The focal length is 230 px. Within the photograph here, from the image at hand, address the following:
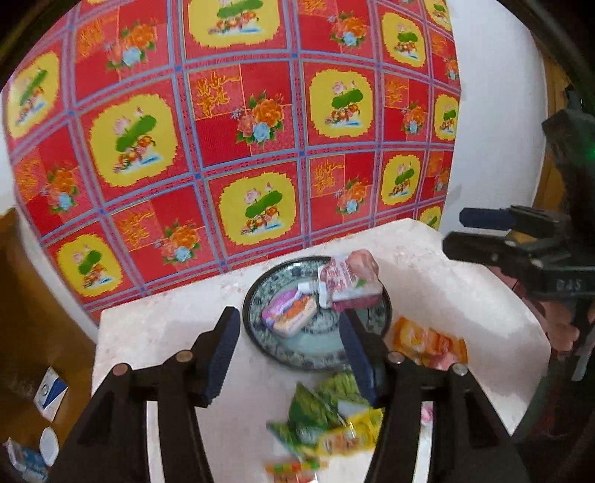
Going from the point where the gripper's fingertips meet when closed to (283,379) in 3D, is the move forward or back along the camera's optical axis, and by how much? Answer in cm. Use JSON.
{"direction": "forward", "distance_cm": 7.5}

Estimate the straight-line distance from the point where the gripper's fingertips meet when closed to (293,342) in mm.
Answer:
124

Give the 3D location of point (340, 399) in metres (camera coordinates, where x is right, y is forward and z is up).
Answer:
(0.042, 0.153, -0.119)

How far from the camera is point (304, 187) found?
1.109ft

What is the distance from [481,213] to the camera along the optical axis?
14.9 centimetres

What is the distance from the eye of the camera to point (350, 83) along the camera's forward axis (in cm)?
26.1

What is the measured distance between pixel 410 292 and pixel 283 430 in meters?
0.237

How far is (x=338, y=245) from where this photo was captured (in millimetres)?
379

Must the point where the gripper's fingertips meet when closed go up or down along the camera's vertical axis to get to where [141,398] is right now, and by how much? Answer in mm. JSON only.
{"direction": "down", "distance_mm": 20}

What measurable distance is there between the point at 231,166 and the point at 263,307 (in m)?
0.189

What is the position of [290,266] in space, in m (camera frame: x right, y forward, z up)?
(0.003, 0.326, -0.020)

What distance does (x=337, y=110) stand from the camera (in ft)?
0.921

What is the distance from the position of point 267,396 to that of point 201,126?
312 millimetres

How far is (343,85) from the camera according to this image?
260 millimetres

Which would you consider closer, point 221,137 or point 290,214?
point 221,137

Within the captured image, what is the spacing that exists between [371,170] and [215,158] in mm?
265

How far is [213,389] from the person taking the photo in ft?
0.230

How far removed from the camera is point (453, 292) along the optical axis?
10.27 inches

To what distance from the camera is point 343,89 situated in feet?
0.864

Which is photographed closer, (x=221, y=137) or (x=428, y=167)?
(x=221, y=137)

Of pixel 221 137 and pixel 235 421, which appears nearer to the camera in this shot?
pixel 235 421

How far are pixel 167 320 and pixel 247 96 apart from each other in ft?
1.031

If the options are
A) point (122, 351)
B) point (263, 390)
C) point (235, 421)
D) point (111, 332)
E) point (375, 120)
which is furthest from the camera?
point (375, 120)

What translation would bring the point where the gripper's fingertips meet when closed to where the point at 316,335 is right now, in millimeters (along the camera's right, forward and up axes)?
(32, 112, -58)

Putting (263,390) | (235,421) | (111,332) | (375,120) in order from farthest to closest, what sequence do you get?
(375,120), (111,332), (263,390), (235,421)

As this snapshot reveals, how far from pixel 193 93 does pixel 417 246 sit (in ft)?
1.344

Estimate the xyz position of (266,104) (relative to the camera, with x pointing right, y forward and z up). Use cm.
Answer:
(-2.9, 24.6, 19.1)
